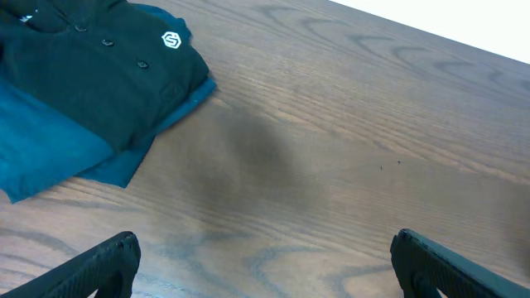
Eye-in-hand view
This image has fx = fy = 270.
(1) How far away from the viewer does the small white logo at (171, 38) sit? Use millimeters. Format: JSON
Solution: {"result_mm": 329}
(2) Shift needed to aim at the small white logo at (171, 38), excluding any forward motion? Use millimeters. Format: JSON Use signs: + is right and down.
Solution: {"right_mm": -117, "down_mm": -50}
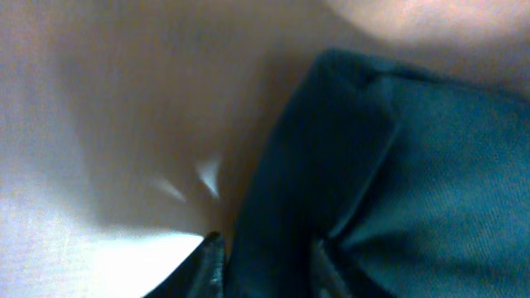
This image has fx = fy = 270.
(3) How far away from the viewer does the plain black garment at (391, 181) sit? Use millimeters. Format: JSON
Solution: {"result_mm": 101}
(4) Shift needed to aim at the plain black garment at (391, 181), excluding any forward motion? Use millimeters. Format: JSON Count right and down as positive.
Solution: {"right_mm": 48, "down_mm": -17}
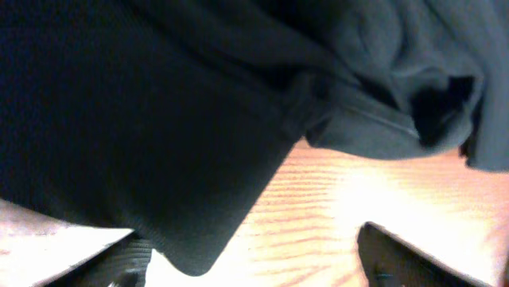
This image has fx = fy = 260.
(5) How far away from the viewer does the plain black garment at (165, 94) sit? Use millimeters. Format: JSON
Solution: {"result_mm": 100}
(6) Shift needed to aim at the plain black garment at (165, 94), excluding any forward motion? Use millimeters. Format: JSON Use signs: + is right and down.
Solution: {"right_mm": -35, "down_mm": -45}
